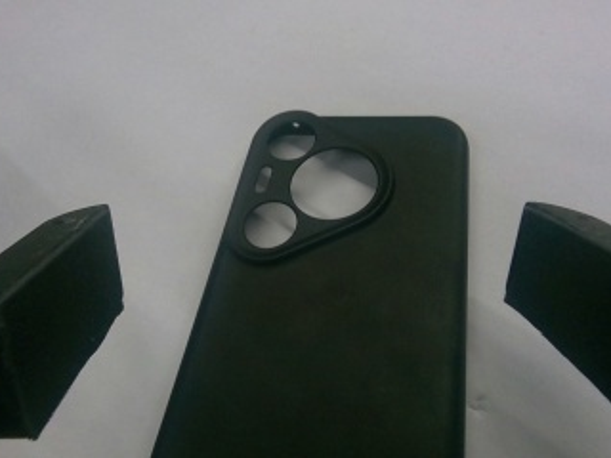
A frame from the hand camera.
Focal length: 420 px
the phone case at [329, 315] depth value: 11 cm
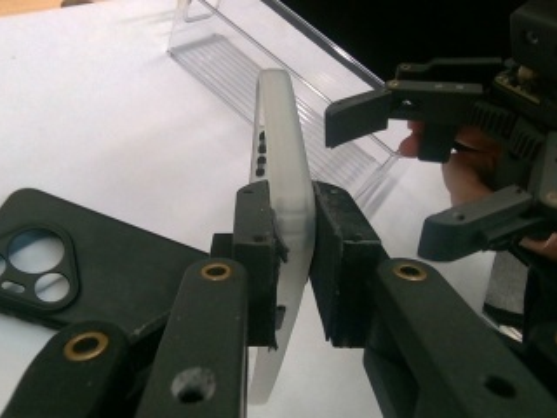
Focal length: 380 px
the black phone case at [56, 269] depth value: 21 cm
